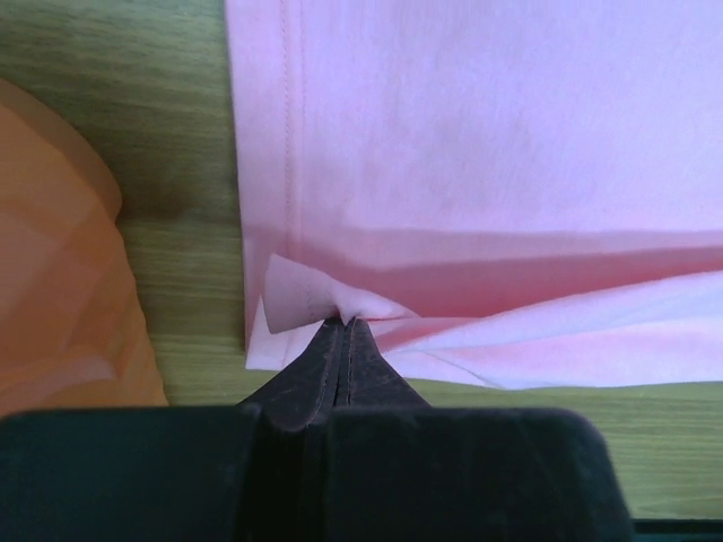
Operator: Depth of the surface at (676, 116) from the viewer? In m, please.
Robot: I'd estimate 0.161 m.
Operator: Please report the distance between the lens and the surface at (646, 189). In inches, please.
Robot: I'd estimate 7.0 in.
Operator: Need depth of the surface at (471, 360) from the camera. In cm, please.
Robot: 22.3 cm.
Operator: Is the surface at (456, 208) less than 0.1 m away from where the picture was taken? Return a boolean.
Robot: false
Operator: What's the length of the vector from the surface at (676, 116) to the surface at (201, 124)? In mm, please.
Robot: Roughly 171 mm in a straight line.
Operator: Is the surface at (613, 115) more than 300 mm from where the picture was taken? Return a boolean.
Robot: false
